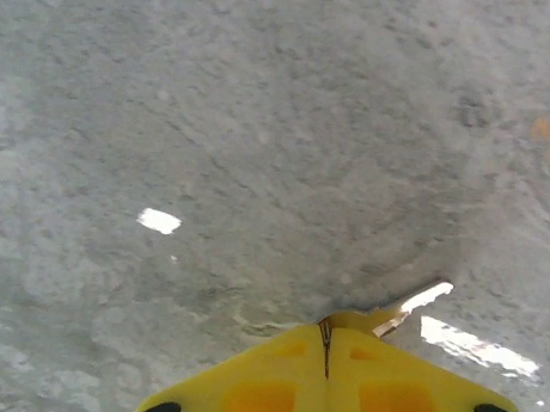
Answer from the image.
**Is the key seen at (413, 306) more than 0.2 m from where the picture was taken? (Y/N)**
N

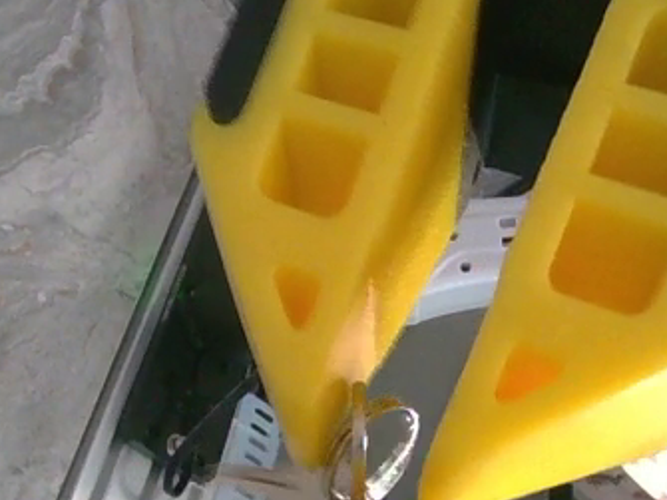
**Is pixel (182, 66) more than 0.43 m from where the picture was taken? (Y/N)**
Y

